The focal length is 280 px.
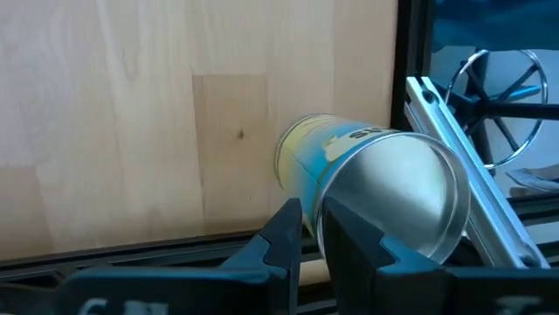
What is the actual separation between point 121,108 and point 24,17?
6.4cm

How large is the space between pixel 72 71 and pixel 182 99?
0.06 m

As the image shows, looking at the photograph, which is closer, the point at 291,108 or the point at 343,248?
the point at 343,248

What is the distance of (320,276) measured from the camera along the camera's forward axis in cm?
21.8

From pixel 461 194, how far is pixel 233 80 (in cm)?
14.5

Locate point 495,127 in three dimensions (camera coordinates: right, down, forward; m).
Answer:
(0.870, -0.135, 1.139)

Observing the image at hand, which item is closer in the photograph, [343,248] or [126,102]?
[343,248]

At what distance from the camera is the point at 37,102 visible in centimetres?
16.1

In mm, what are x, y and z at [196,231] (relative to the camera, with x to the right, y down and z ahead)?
(-62, 51, 202)

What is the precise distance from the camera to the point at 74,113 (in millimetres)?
167

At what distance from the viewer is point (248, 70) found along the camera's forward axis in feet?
0.61

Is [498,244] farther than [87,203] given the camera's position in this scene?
No

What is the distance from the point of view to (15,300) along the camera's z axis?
0.512 feet

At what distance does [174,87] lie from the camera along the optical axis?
0.18 metres

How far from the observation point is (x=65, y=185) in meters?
0.17

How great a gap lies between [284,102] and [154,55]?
0.09 m

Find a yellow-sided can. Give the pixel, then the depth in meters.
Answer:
(350, 153), 0.115 meters

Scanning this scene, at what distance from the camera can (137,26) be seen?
0.17m
